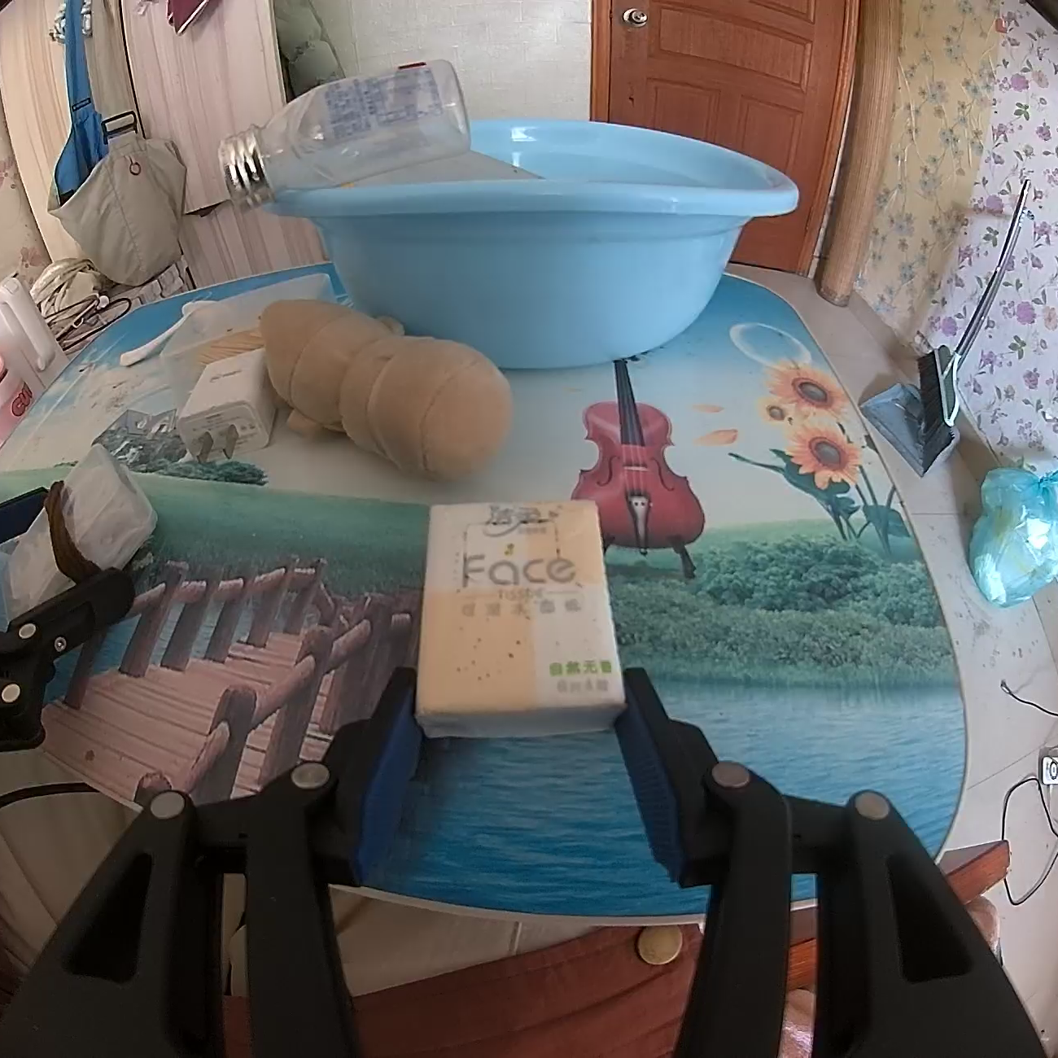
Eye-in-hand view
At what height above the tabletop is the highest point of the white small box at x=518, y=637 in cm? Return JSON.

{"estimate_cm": 2.3}

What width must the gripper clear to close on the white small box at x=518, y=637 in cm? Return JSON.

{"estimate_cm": 4.3}

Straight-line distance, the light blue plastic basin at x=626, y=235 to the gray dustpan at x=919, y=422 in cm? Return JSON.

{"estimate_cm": 130.1}

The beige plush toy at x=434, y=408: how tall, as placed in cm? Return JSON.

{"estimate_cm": 4.7}

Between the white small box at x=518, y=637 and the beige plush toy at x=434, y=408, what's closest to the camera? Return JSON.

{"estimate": "white small box"}

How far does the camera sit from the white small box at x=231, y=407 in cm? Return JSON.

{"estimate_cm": 16.5}

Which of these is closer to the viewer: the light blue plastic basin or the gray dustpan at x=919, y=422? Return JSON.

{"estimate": "light blue plastic basin"}

